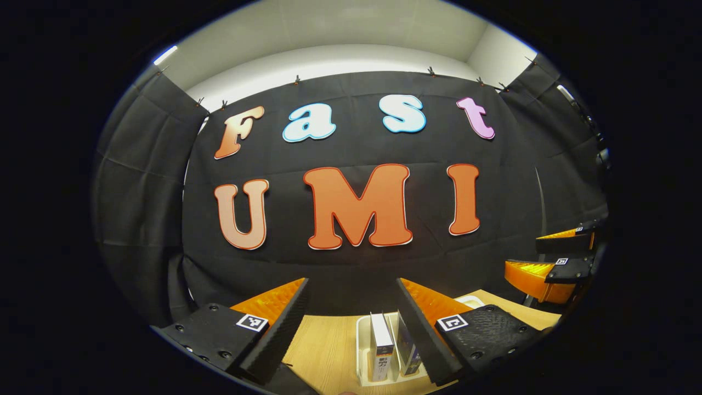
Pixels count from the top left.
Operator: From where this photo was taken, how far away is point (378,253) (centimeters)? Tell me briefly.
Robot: The depth of point (378,253) is 58.4 centimeters.
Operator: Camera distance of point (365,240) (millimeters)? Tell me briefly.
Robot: Point (365,240) is at a depth of 583 millimeters.
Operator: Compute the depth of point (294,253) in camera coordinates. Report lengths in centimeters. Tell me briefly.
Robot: The distance between the lens and point (294,253) is 60.3 centimeters.
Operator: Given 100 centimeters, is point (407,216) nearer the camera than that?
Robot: yes
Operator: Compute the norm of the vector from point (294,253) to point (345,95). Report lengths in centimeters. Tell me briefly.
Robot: Going straight from point (294,253) to point (345,95) covers 78.1 centimeters.
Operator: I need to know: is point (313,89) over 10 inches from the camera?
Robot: yes
